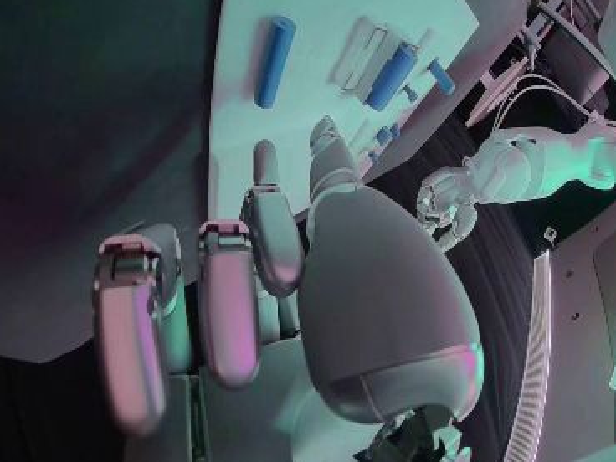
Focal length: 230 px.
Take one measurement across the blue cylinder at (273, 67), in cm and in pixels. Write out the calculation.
Physical size ~ 5.0 cm
Opposite edges: (264, 108), (285, 17)
Apparent size = sqrt((285 - 264)**2 + (108 - 17)**2) = 93 px
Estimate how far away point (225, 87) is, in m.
0.131
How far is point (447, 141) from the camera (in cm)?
180.4
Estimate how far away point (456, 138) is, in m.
1.917
